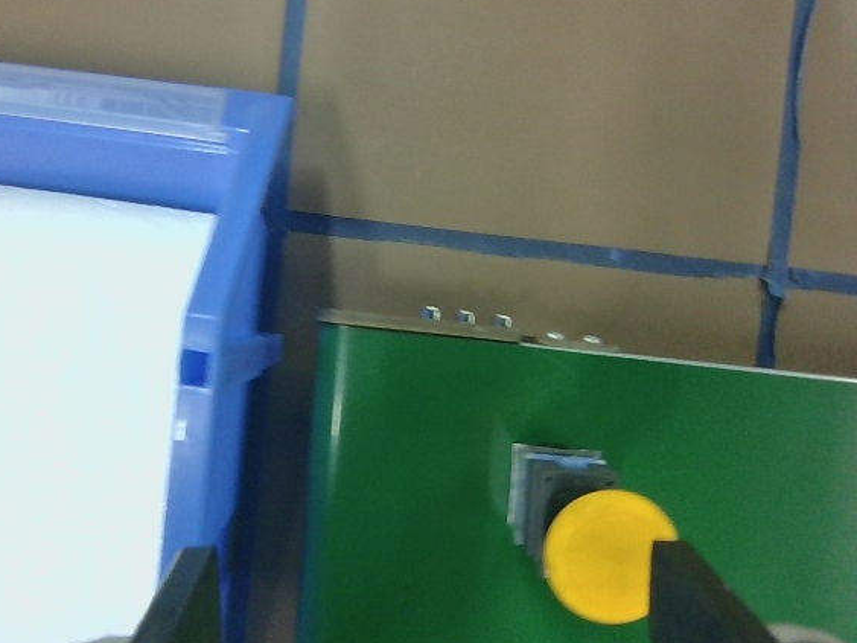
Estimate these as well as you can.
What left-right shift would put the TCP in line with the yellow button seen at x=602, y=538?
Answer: About 57 mm to the right.
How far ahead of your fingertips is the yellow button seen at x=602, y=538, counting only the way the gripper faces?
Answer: Still 55 mm.
